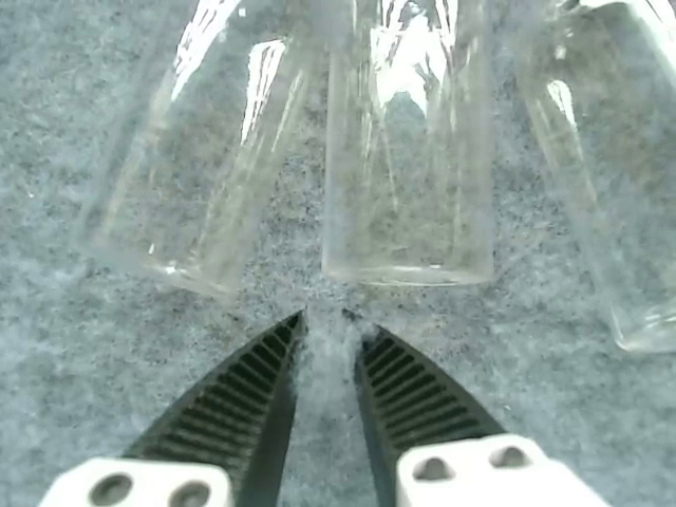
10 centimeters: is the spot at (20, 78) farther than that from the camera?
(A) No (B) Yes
B
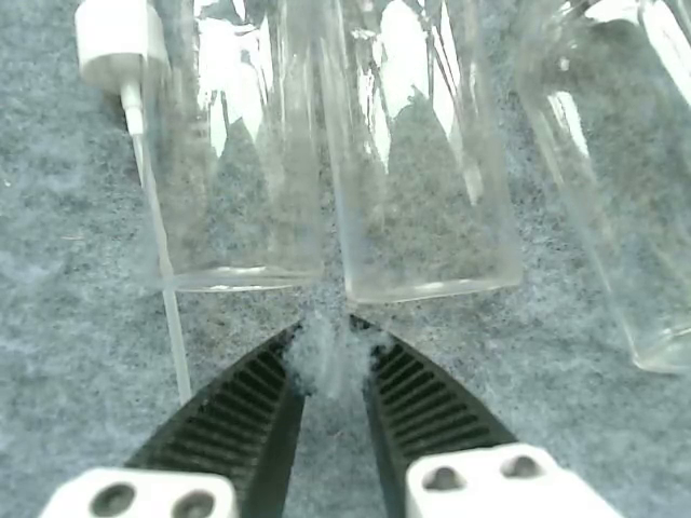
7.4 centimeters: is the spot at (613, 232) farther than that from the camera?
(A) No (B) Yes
B
